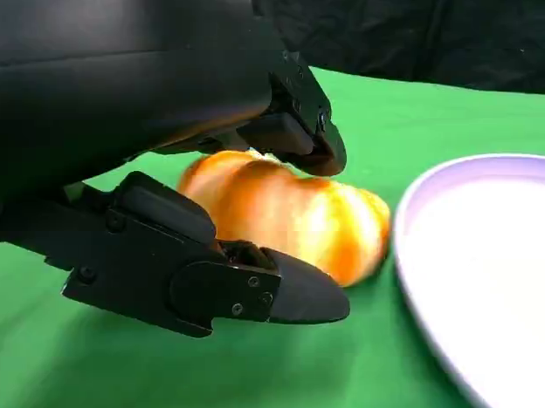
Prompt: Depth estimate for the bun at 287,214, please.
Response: 132 millimetres.

